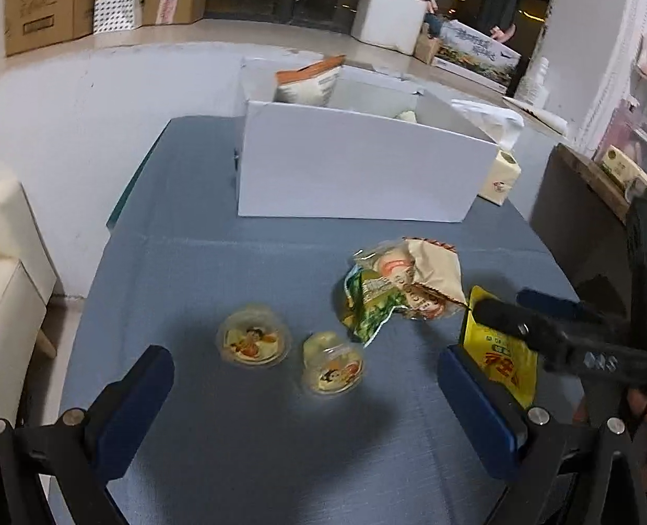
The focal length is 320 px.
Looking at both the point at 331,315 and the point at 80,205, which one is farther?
the point at 80,205

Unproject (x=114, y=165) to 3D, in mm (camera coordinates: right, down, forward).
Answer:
(-388, -180, 486)

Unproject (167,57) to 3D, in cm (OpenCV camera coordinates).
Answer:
(-23.6, -31.7, 37.8)

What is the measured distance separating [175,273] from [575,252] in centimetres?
134.0

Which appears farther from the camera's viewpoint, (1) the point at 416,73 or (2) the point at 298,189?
(1) the point at 416,73

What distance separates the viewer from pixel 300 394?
0.201m

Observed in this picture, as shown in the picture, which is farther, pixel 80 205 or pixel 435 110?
pixel 80 205

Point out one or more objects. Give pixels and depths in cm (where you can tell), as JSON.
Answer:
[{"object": "green packet", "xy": [372, 308], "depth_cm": 22.4}, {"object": "blue table", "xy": [261, 467], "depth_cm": 16.1}, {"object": "beige-and-orange packet", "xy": [423, 279], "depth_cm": 25.6}, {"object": "yellow pouch", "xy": [504, 357], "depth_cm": 22.6}, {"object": "tissue pack", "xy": [501, 177], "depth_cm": 43.3}, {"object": "wooden shelf", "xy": [599, 181]}]

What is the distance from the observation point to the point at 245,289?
25.0 cm

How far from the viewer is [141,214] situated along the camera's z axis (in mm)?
280

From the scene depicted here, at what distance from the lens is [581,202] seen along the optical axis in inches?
30.51

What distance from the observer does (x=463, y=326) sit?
27.3 centimetres

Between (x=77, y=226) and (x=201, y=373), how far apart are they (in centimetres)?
61.7

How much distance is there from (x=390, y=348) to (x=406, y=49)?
2.797 feet

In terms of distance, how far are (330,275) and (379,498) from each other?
18.6 centimetres

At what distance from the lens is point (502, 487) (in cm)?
17.0

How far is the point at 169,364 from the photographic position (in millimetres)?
97

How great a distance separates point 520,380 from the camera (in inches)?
8.58
